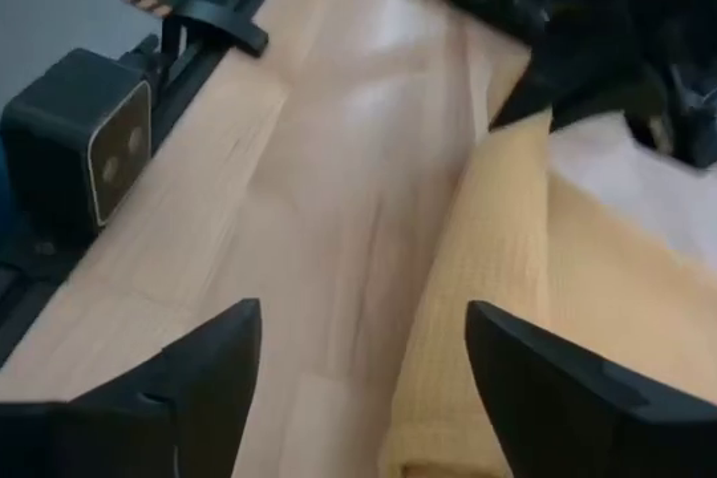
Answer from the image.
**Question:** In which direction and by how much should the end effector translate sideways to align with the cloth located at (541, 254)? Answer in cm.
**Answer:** 9 cm to the right

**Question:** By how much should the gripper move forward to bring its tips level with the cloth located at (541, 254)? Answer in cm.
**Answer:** 8 cm

